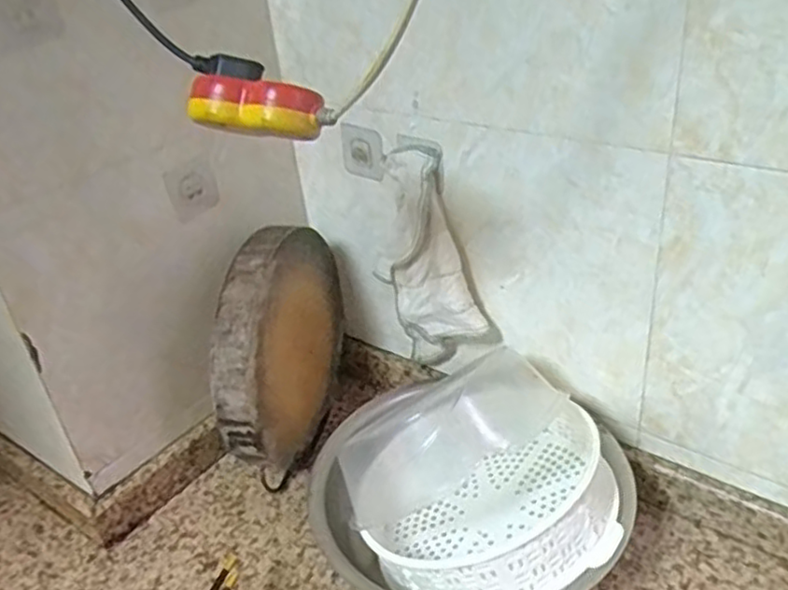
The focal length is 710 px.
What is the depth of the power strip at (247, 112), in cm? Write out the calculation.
Opposite edges: (189, 94), (321, 110)
True size ≈ 8.9 cm
Size in the image = √((321 - 189)² + (110 - 94)²) = 133 px
Distance = focal length × true size / size in the image = 710 × 8.9 / 133 = 47.5 cm
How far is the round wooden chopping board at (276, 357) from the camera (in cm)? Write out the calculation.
Opposite edges: (299, 227), (267, 490)
True size ≈ 29.6 cm
Size in the image = √((299 - 267)² + (490 - 227)²) = 265 px
Distance = focal length × true size / size in the image = 710 × 29.6 / 265 = 79.3 cm
